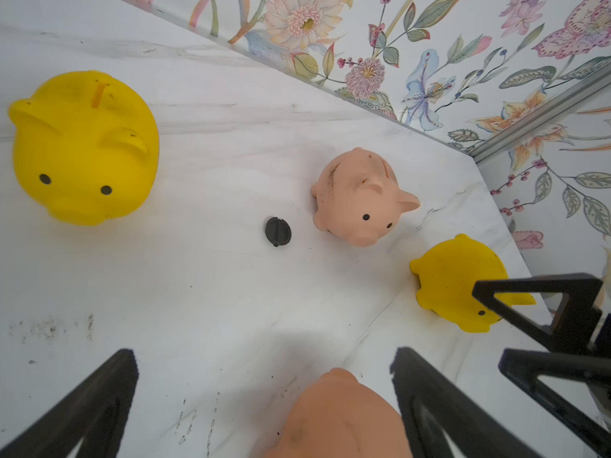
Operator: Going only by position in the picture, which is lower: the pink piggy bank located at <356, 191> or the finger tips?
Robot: the finger tips
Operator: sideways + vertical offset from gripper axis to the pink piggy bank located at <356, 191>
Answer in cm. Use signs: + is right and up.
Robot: (+10.1, -2.8)
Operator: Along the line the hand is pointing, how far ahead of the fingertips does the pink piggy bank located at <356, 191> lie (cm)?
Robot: 21.8
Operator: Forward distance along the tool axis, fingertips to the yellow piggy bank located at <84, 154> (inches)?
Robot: 4.5
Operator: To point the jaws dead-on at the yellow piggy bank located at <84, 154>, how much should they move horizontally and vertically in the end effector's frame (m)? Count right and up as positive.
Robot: (-0.122, +0.039)
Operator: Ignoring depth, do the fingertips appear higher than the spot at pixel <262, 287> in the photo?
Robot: no
